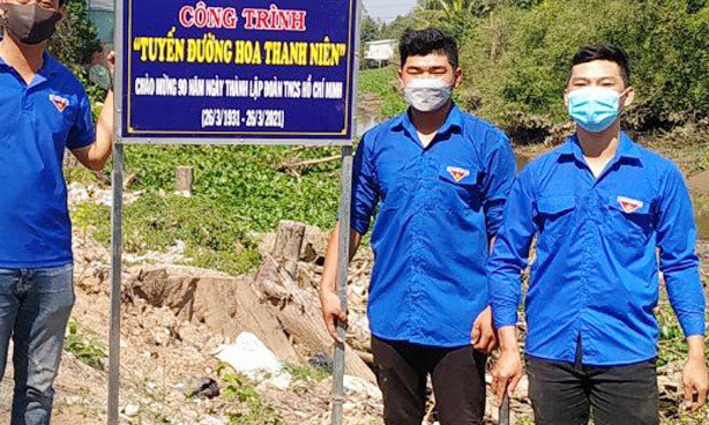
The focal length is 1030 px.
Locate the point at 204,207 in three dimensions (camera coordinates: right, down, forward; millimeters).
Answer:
(-1805, -64, 12282)

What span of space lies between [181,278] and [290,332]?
3.49 ft

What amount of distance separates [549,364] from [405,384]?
590 mm

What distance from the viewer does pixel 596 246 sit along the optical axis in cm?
372

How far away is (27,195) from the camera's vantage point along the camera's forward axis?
358 cm

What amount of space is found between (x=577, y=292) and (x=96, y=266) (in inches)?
264

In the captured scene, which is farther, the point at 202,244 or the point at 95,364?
the point at 202,244

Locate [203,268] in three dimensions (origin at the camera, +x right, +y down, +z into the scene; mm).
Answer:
(-1430, 529, 9656)

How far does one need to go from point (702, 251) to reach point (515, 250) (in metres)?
17.1

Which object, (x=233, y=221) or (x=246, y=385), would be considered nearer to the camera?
(x=246, y=385)

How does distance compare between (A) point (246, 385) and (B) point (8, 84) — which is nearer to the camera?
(B) point (8, 84)

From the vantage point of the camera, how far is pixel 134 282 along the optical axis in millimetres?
8906

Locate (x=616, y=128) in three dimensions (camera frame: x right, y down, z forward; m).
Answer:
(0.93, -0.30, 3.90)

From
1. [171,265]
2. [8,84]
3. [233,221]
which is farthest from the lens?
[233,221]

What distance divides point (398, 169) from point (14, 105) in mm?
1477

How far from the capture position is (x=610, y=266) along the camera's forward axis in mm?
3696

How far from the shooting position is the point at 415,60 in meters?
4.03

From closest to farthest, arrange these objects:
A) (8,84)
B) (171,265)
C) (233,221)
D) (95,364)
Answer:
(8,84), (95,364), (171,265), (233,221)

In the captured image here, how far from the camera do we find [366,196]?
14.0 feet

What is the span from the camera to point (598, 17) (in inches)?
1276

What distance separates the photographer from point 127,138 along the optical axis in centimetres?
376

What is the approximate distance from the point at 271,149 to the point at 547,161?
47.0 ft

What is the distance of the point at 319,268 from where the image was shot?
11152 mm
